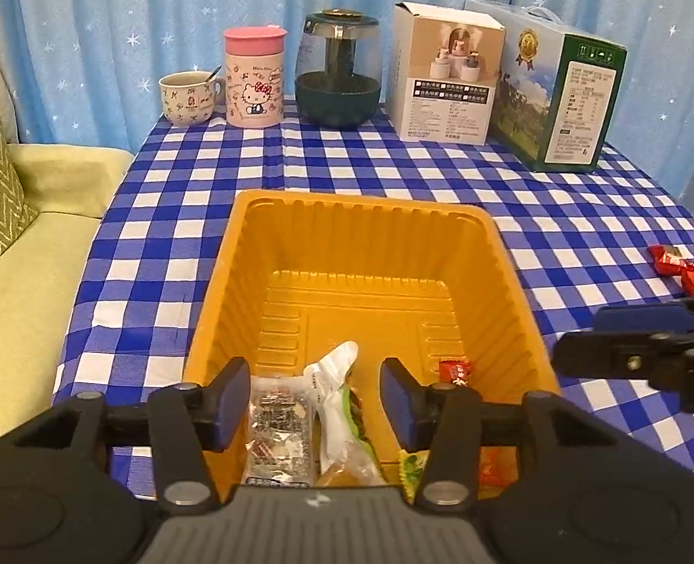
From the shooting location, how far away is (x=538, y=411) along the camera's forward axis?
86 mm

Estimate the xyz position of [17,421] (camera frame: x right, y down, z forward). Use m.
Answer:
(-0.537, 0.242, 0.551)

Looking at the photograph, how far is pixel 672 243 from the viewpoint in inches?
18.81

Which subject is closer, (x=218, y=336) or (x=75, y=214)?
(x=218, y=336)

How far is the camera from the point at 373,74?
1.969ft

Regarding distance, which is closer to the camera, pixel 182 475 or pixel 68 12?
pixel 182 475

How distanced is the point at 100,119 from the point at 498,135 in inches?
38.10

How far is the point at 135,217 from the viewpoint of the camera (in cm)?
41.4

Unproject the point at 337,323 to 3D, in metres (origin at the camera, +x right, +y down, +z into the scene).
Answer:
(-0.007, 0.033, 0.346)

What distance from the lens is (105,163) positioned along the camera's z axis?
2.882ft

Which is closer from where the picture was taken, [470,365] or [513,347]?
[513,347]

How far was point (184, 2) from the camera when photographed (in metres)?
0.74

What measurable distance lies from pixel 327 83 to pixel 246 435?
0.51m

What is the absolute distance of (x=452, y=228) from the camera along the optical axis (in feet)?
1.20

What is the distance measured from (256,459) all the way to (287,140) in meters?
0.44

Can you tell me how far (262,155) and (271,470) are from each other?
40.5cm

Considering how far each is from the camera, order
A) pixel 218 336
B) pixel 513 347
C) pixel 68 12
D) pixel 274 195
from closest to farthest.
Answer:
pixel 218 336, pixel 513 347, pixel 274 195, pixel 68 12

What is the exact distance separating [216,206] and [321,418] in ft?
0.89

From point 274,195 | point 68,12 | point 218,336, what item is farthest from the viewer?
point 68,12

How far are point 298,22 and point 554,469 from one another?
89.4 cm

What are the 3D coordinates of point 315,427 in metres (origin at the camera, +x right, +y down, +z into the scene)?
(-0.018, 0.088, 0.255)

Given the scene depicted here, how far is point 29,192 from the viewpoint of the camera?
36.10 inches

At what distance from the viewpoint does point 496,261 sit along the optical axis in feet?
1.05
